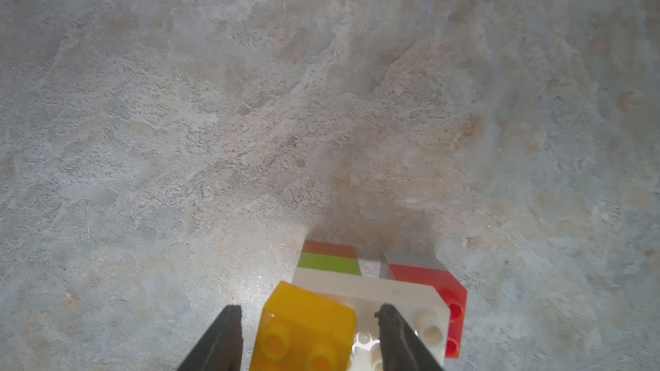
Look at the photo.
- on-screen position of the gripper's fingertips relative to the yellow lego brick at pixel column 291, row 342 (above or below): Above.
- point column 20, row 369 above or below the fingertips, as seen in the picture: Below.
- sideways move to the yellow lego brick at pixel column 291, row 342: 0.2 inches left.
